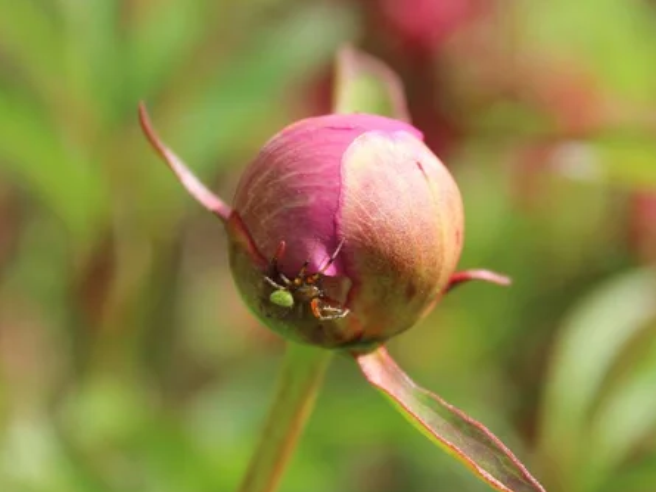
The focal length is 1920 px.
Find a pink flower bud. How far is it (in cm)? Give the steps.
Pixel: (344, 230)
Endpoints: (267, 321), (420, 136)
Size in pixels = sqrt((420 - 267)^2 + (321 - 136)^2) = 240 px
Physical size: about 3.0 cm
Depth = focal length * physical size / size in pixels = 1920 * 3.0 / 240 = 24.0 cm
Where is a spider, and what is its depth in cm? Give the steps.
Pixel: (304, 287)
Endpoints: (269, 267), (348, 313)
Size in pixels = sqrt((348 - 269)^2 + (313 - 267)^2) = 91 px
Physical size: about 1.1 cm
Depth = focal length * physical size / size in pixels = 1920 * 1.1 / 91 = 23.2 cm
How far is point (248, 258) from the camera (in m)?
0.246
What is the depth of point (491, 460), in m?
0.237
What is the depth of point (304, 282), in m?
0.239
